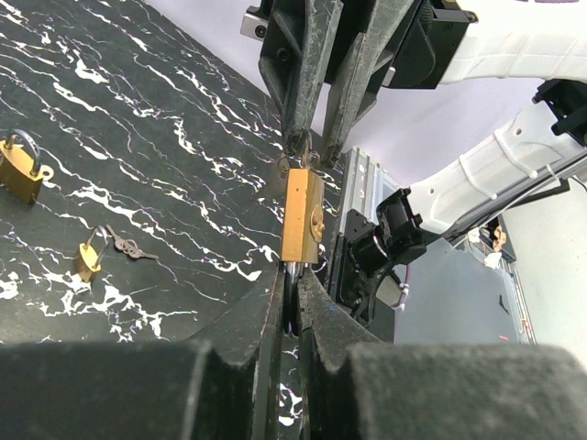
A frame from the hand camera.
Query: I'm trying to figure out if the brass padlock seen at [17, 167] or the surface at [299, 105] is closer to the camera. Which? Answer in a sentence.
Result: Out of the brass padlock seen at [17, 167] and the surface at [299, 105], closest to the camera is the surface at [299, 105].
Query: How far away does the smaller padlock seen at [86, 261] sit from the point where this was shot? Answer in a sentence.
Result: The estimated depth of the smaller padlock seen at [86, 261] from the camera is 360 mm.
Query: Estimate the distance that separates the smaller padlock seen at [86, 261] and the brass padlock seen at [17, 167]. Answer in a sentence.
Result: The actual distance between the smaller padlock seen at [86, 261] and the brass padlock seen at [17, 167] is close to 103 mm.
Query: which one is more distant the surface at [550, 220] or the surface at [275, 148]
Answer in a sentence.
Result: From the camera's viewpoint, the farther of the surface at [550, 220] and the surface at [275, 148] is the surface at [550, 220].
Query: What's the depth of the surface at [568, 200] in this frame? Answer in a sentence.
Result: The z-distance from the camera to the surface at [568, 200] is 2805 mm.
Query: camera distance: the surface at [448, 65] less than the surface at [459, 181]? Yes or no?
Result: Yes.
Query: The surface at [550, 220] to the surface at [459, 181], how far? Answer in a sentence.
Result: The distance of the surface at [550, 220] from the surface at [459, 181] is about 2844 mm.
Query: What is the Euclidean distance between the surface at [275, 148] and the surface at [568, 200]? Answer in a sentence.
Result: The actual distance between the surface at [275, 148] and the surface at [568, 200] is close to 2924 mm.
